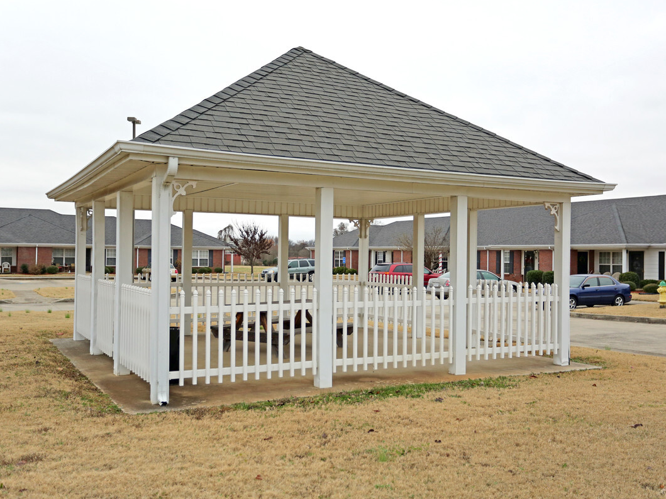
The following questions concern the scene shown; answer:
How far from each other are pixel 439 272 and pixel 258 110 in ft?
110

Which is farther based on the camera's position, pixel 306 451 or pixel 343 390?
pixel 343 390

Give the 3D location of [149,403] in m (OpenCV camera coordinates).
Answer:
(-2.15, 1.81, 7.40)

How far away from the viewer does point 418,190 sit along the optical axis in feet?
29.8

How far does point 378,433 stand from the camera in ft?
20.3

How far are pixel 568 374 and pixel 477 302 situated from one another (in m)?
1.79

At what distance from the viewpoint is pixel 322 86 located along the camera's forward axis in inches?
407

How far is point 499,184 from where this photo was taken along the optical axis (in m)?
9.30

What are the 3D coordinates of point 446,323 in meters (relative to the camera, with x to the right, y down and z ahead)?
(3.17, 2.07, 17.34)

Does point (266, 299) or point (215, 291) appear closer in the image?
point (266, 299)

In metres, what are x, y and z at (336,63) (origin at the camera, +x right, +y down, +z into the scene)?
(0.06, -3.39, 11.39)

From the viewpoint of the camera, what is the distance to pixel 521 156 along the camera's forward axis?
408 inches

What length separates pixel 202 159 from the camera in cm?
727

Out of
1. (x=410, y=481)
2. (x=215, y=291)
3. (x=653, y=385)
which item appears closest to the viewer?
(x=410, y=481)

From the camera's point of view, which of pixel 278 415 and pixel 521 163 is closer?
pixel 278 415

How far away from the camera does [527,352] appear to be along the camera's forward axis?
1008 centimetres

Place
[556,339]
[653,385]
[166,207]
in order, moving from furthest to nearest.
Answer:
[556,339], [653,385], [166,207]

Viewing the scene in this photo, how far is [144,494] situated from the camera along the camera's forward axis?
454 cm

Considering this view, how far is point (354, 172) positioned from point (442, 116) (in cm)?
359

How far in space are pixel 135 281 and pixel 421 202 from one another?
239 inches

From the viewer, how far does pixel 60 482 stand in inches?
186

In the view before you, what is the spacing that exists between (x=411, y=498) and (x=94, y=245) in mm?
7719

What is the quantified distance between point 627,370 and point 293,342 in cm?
555
